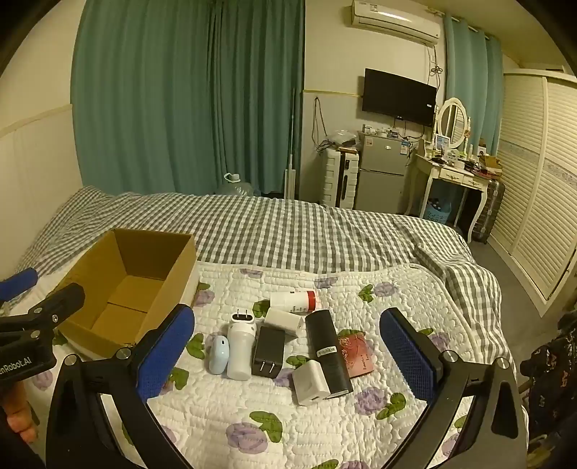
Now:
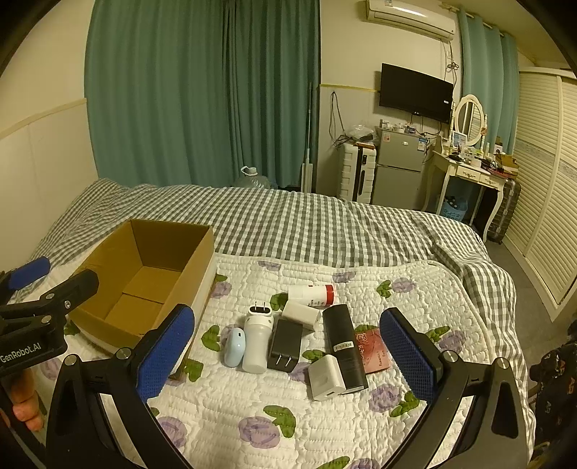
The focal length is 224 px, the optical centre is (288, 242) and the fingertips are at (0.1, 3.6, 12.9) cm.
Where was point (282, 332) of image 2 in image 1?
[265, 339]
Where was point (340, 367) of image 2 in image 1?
[324, 372]
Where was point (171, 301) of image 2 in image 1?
[155, 309]
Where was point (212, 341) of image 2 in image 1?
[197, 349]
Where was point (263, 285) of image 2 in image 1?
[245, 292]
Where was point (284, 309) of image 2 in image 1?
[267, 316]
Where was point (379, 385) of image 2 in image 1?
[364, 388]
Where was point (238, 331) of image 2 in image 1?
[222, 338]
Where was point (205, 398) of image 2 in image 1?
[192, 405]
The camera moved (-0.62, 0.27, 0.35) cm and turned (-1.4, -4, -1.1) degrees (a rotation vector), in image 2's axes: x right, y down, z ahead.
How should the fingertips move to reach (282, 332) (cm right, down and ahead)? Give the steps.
In image 1: (265, 339)
Lens distortion: small
Without the rotation = (265, 339) rotated by (1.4, 4, 1.1) degrees = (279, 332)
Shift in x = 279 − 282 = -3 px, too small to triangulate
Estimated depth ≈ 28.6 cm
Right of the camera ≈ -0.8 cm
Down from the camera ≈ 12.2 cm
Offset = (right, down, depth) − fingertips = (-0.8, 12.2, 28.6) − (0.1, 3.6, 12.9) = (-0.9, 8.6, 15.7) cm
Between the fingers? no
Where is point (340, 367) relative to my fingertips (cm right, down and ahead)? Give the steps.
In image 1: (324, 372)
Lens distortion: too large to triangulate
Estimated depth ≈ 25.6 cm
Right of the camera ≈ 6.9 cm
Down from the camera ≈ 16.5 cm
Offset = (right, down, depth) − fingertips = (6.9, 16.5, 25.6) − (0.1, 3.6, 12.9) = (6.8, 12.9, 12.7) cm
Between the fingers? no
